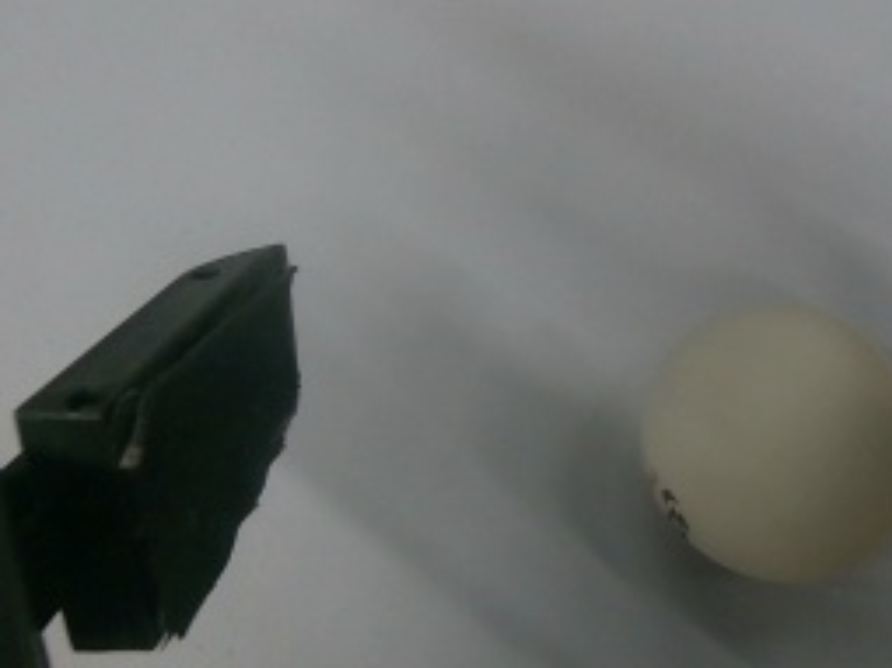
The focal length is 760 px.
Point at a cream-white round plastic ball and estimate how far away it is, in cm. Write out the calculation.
Pixel: (778, 421)
Edges: (683, 344), (879, 539)
Size in pixels = sqrt((879 - 683)^2 + (539 - 344)^2) = 276 px
Real size ≈ 3.6 cm
Distance = focal length * real size / size in pixels = 760 * 3.6 / 276 = 9.9 cm
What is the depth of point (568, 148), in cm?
16.4
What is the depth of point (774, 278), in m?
0.152
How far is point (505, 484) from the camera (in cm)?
13.9
